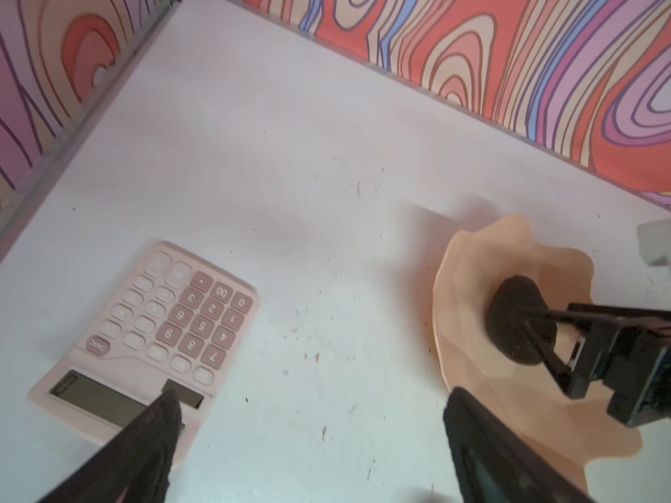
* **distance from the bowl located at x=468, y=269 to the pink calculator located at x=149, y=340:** 34.9 cm.
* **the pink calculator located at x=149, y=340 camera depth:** 23.1 cm.
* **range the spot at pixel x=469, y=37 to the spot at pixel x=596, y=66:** 18.4 cm.
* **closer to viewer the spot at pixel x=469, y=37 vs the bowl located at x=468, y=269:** The bowl located at x=468, y=269.
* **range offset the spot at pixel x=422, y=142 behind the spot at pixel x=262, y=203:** 11.1 cm.
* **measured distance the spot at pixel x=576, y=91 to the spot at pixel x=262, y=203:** 51.3 cm.
